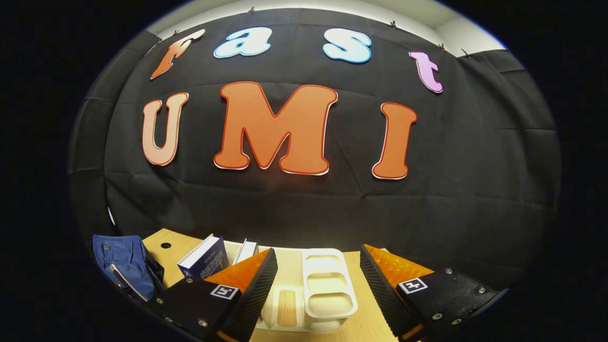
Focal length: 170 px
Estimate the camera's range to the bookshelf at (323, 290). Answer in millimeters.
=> 248 millimeters
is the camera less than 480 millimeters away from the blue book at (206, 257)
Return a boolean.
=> True
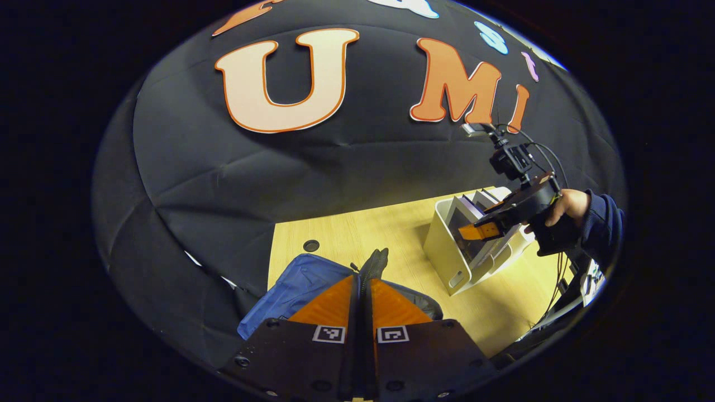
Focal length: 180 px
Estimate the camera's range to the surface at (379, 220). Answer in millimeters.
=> 687 millimeters
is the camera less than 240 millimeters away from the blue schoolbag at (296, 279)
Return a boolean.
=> False
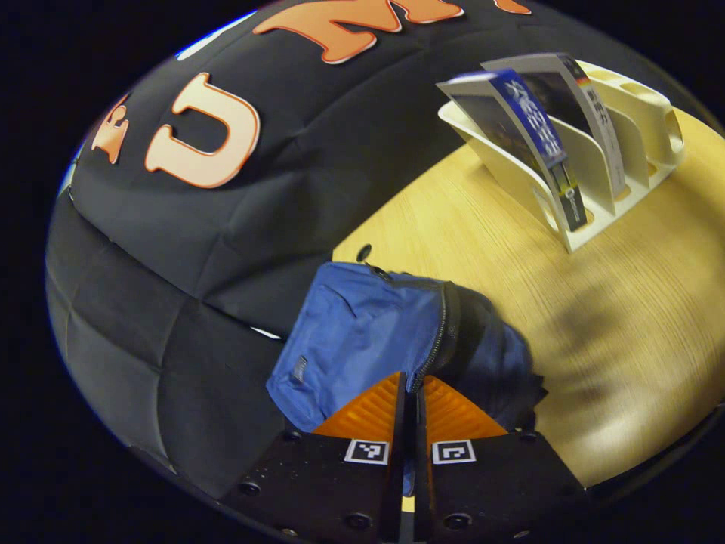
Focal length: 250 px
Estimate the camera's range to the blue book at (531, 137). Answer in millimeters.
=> 139 millimeters
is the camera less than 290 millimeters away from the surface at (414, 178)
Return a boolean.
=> False
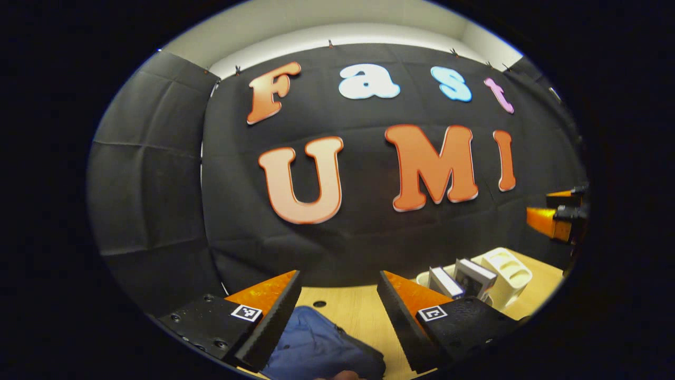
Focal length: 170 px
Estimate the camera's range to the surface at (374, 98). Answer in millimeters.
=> 530 millimeters
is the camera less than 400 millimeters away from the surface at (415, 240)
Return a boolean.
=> False
